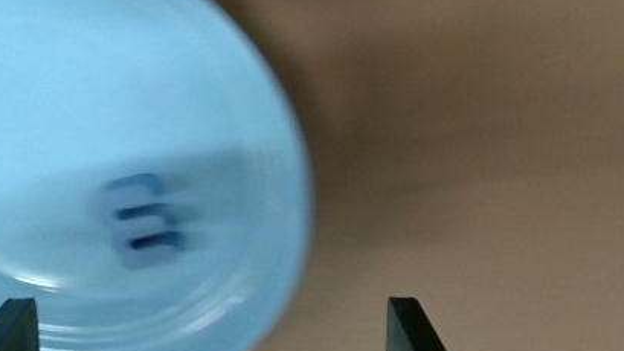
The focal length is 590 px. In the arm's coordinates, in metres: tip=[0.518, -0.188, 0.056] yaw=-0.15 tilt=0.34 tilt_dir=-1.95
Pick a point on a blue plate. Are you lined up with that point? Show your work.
Blue plate: at (11, 110)
Spot straight below the gripper: (235, 197)
Offset right in the image ≈ -0.081 m
Offset up in the image ≈ 0.031 m
Image right, in the arm's axes = (cos(yaw), sin(yaw)) = (cos(-0.15), sin(-0.15)) = (0.989, -0.149)
Image up, in the arm's axes = (-sin(yaw), cos(yaw)) = (0.149, 0.989)
Move = offset right · image right + offset up · image up = -0.081 · (0.989, -0.149) + 0.031 · (0.149, 0.989) = (-0.075, 0.043) m
Target = tip + move = (0.518, -0.188) + (-0.075, 0.043) = (0.443, -0.145) m
Distance to move = √((-0.075)² + 0.043²) = 0.086 m
Lined up (within 0.02 m)? 0.086 ≥ 0.02, so no
